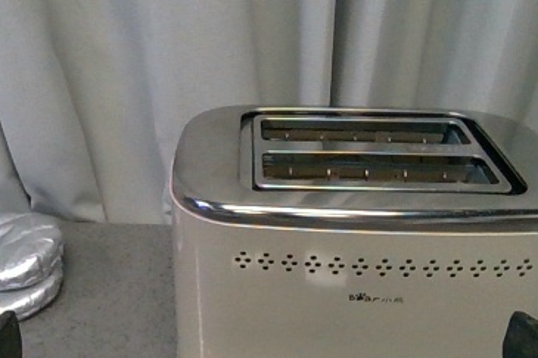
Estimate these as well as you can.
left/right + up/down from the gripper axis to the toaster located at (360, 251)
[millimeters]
Shift 79 millimeters right and 119 millimeters down.
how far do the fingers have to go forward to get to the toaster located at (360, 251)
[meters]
0.190 meters or so.
